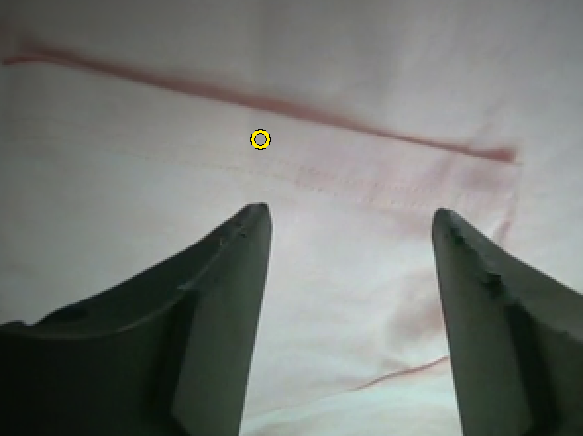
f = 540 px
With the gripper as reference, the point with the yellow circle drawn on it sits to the left.
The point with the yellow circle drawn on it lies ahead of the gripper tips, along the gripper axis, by 43 millimeters.
